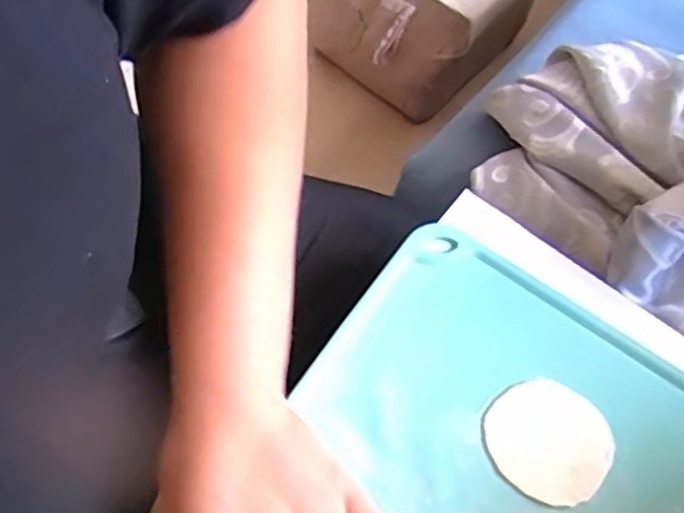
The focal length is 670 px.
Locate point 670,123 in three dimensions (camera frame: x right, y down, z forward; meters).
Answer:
(0.292, -0.121, 0.657)

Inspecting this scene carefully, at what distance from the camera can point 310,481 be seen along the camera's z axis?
31.3 cm

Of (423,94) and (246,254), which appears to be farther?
(423,94)

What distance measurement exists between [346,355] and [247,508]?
127mm

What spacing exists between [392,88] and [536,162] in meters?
0.597

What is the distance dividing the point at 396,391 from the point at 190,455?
14.1 centimetres

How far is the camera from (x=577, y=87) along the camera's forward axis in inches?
26.64

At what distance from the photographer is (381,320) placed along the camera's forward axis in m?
0.416

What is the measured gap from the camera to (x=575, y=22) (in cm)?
90.9

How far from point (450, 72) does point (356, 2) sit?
0.194 metres

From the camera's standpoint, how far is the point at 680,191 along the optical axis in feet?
1.947

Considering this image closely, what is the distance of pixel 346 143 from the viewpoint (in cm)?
125.6

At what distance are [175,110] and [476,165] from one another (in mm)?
432

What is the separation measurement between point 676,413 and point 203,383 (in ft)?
0.941

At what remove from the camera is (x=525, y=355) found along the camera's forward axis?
42.2 centimetres

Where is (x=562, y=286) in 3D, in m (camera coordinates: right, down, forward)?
(0.139, 0.019, 0.458)

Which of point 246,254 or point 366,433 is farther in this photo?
point 366,433

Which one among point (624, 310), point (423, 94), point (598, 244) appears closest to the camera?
point (624, 310)

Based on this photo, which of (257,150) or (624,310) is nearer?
(257,150)

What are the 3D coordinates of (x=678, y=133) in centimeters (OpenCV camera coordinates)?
(30.1, -11.3, 66.1)

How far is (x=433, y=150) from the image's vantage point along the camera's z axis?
2.453 ft

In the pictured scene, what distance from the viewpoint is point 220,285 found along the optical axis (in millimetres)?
300

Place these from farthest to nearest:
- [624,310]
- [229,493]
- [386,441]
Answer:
[624,310] → [386,441] → [229,493]
